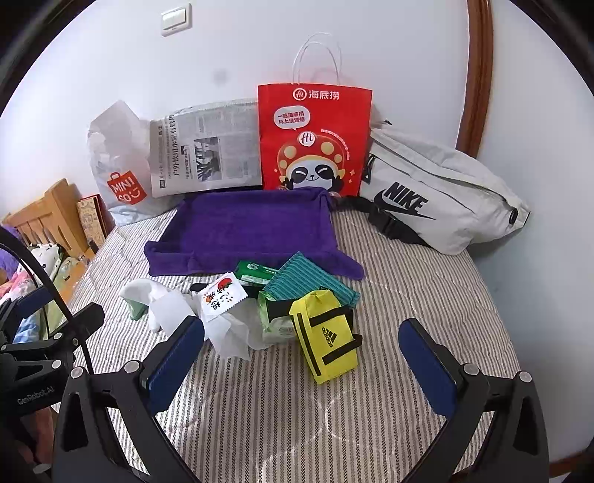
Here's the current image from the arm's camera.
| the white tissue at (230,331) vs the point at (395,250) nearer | the white tissue at (230,331) |
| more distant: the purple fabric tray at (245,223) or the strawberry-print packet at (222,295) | the purple fabric tray |
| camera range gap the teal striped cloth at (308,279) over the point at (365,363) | 59 mm |
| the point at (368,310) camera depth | 326 mm |
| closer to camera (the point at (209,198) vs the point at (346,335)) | the point at (346,335) |
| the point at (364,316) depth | 318 mm |
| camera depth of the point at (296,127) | 422 mm |
